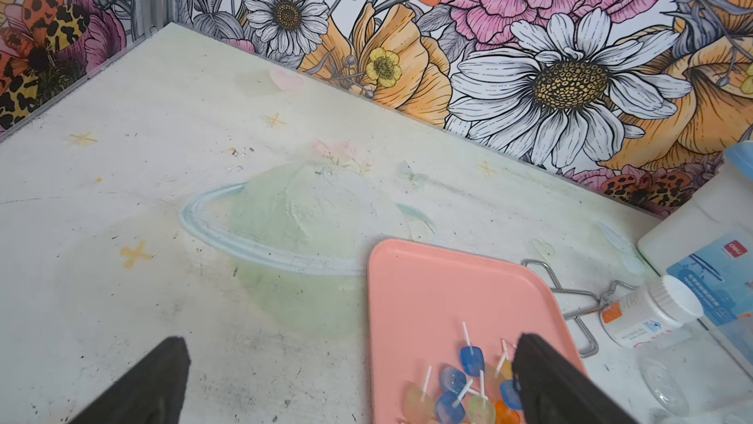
> fingertips—the lid at [668, 291] distance?
about 0.405 m
> Tell the distance of the fingers tips to the pink tray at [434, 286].
about 0.271 m
